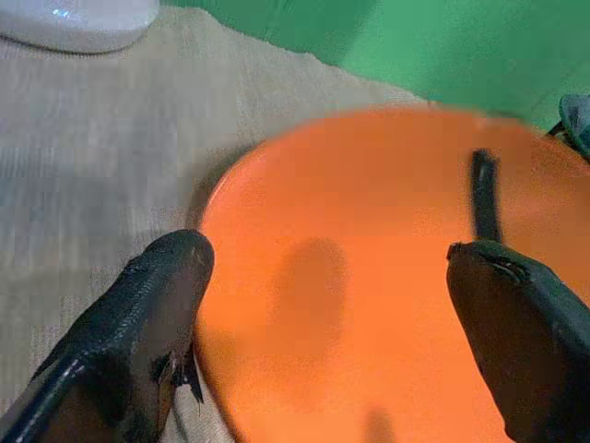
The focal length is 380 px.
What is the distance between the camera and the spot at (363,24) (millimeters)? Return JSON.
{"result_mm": 306}
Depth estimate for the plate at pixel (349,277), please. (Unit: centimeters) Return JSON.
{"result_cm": 14.4}
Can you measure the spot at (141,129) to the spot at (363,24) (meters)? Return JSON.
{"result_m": 0.224}
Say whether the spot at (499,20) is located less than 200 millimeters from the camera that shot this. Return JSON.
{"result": false}
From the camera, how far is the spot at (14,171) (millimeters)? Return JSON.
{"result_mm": 123}
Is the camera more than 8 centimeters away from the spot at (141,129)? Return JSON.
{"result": true}
